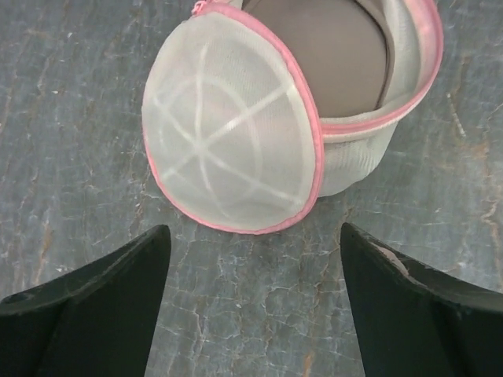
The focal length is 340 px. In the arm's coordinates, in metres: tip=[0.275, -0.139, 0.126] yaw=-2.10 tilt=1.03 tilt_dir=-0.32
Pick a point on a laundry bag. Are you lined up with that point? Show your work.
Laundry bag: at (249, 155)
Spot straight below the gripper: (305, 229)
Offset right in the image: about -0.018 m
Offset up in the image: about 0.044 m
Image right, in the arm's axes = (cos(yaw), sin(yaw)) = (cos(-2.10), sin(-2.10)) = (-0.505, -0.863)
Image up, in the arm's axes = (-sin(yaw), cos(yaw)) = (0.863, -0.505)
Move = offset right * image right + offset up * image up = -0.018 * (-0.505, -0.863) + 0.044 * (0.863, -0.505) = (0.047, -0.007) m
New position = tip + move = (0.275, -0.139) + (0.047, -0.007) = (0.322, -0.146) m
Length of the move = sqrt(0.047^2 + (-0.007)^2) = 0.048 m
Lined up (within 0.02 m)? 0.048 >= 0.02, so no
